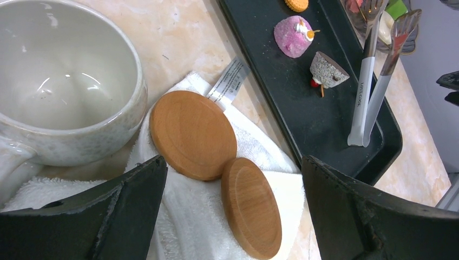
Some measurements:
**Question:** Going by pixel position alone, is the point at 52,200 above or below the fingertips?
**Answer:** The point at 52,200 appears below the fingertips in the picture.

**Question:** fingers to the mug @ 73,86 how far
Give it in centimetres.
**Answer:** Straight-line range from the fingertips to the mug @ 73,86: 14.6 centimetres.

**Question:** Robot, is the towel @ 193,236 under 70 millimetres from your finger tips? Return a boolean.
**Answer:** True

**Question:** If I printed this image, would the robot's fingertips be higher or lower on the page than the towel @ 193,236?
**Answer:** In the image, the robot's fingertips appear higher than the towel @ 193,236.

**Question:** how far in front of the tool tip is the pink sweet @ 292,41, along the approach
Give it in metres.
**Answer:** Looking down the gripper's axis, the fingertips are behind the pink sweet @ 292,41 by 0.212 metres.

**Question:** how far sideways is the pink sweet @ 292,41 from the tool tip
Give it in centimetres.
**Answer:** The lateral offset of the pink sweet @ 292,41 from the gripper fingertips is 8.0 centimetres to the right.

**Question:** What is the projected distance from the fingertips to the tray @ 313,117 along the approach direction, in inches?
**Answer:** For the fingertips to be even with the tray @ 313,117, the arm must advance 5.8 inches.

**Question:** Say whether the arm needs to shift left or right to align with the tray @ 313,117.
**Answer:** From the hand's current position, the tray @ 313,117 is to the right.

